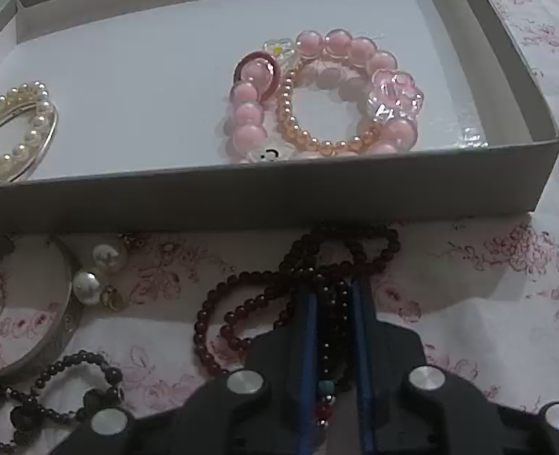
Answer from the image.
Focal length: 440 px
**Is the point at column 243, row 192 farther from the camera than the point at column 288, row 433, or is it the other way around?
1. the point at column 288, row 433
2. the point at column 243, row 192**
2

**Check whether the point at column 43, row 103 lies at a greater depth than the point at column 364, row 270.
1. Yes
2. No**
1

**distance camera the point at column 149, row 75
1. 121 mm
2. 218 mm**
2

**Is the separation between the point at column 511, row 360 and the camera under 50 mm?
1. No
2. Yes**
1

**Looking at this photo, what's the depth of the point at column 141, row 271?
1. 67 mm
2. 150 mm
3. 44 mm
4. 100 mm**
2

**I'd like to know the distance between the point at column 364, row 270 and the point at column 43, row 103.
1. 48 mm
2. 94 mm
3. 184 mm**
3

